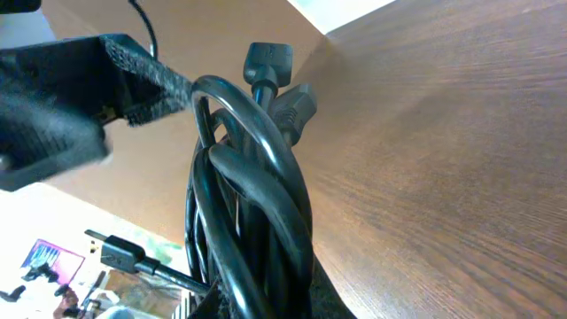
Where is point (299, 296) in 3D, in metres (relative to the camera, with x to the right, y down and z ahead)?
(0.004, 0.031, 0.064)

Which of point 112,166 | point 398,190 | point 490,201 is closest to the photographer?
point 490,201

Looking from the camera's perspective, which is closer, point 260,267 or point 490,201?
point 260,267

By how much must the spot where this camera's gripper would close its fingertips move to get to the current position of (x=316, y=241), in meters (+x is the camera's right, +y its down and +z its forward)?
(0.047, 0.073, 0.278)

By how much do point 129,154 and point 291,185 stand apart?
33.74 inches

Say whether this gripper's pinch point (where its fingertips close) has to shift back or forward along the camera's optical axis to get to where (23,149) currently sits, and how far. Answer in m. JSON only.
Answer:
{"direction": "forward", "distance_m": 0.050}

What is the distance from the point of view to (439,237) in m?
0.242

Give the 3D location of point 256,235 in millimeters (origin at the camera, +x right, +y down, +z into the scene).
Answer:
(-7, 21, 80)

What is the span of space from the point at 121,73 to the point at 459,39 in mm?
391

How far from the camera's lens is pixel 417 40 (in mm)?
451

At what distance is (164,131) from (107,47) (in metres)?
0.672

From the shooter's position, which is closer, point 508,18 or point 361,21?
point 508,18

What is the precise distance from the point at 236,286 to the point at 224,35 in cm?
88.9

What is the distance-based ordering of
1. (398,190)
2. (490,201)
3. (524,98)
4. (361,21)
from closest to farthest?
(490,201), (524,98), (398,190), (361,21)

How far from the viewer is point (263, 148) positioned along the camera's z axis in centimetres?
8.3

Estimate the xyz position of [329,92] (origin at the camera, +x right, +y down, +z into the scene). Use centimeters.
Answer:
(10.5, -14.3, 62.6)

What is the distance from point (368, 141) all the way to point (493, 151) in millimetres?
169

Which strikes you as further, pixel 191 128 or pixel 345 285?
pixel 191 128

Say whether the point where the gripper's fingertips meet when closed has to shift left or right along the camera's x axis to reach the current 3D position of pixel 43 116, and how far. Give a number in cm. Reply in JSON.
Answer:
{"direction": "left", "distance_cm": 11.1}

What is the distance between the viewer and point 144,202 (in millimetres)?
854

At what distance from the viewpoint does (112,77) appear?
20.9 cm

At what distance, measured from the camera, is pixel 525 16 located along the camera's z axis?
11.84 inches

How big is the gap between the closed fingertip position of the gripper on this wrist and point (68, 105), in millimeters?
123

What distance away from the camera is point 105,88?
21.7 cm

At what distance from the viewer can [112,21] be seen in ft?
2.421

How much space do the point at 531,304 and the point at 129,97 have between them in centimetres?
29.8

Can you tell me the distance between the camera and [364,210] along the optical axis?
333 millimetres
